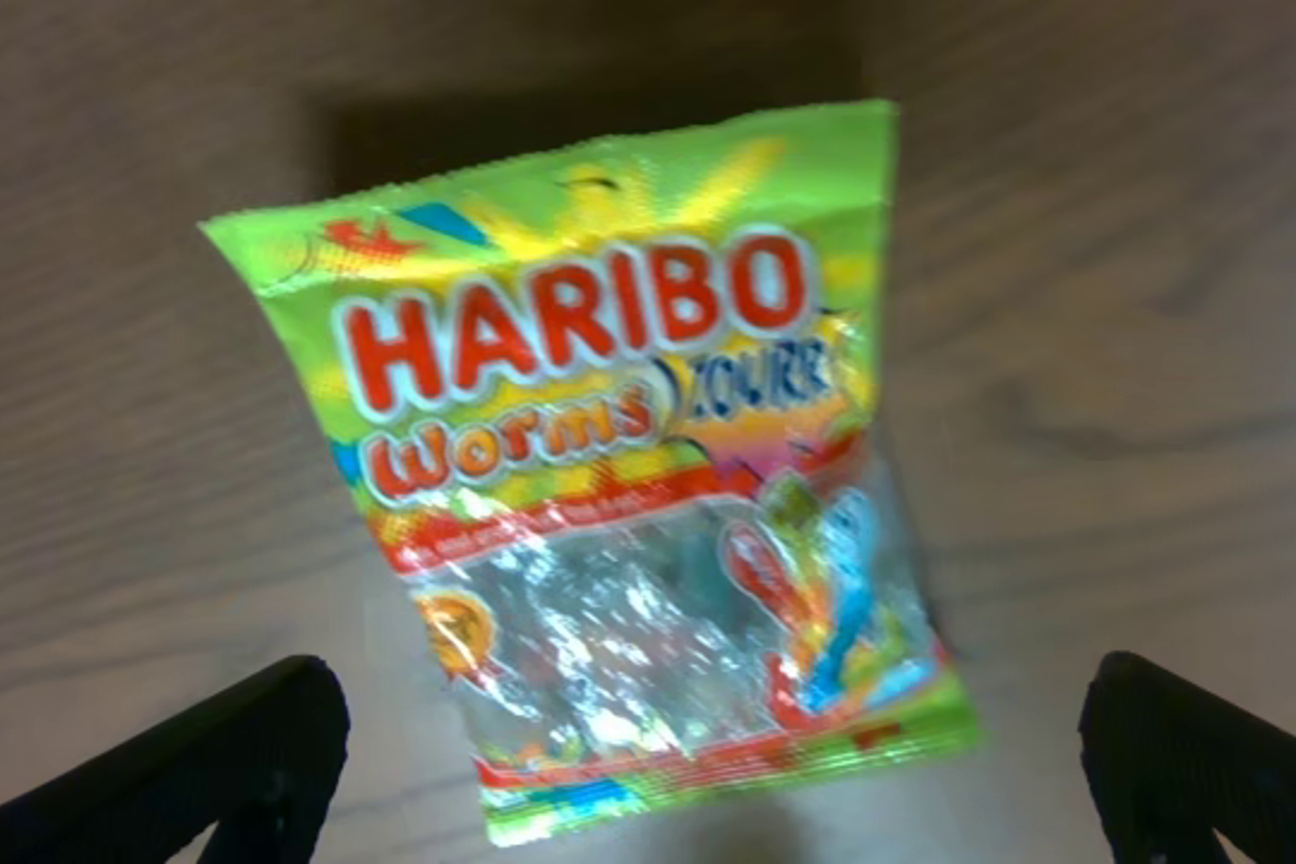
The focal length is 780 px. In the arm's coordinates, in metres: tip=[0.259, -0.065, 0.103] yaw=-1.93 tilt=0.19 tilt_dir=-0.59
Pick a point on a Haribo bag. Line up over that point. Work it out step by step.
Haribo bag: at (577, 320)
Where the gripper would land: (685, 485)
Error right in the picture ≈ -0.025 m
Error up in the picture ≈ 0.039 m
Picture right, in the arm's axes = (cos(yaw), sin(yaw)) = (cos(-1.93), sin(-1.93)) = (-0.352, -0.936)
Picture up, in the arm's axes = (-sin(yaw), cos(yaw)) = (0.936, -0.352)
Move = error right × picture right + error up × picture up = -0.025 × (-0.352, -0.936) + 0.039 × (0.936, -0.352) = (0.045, 0.010) m
Goal = tip + move = (0.259, -0.065) + (0.045, 0.010) = (0.304, -0.055) m
Length of the move = √(0.045² + 0.010²) = 0.046 m
Lined up before the move (within 0.02 m)? 0.046 ≥ 0.02, so no
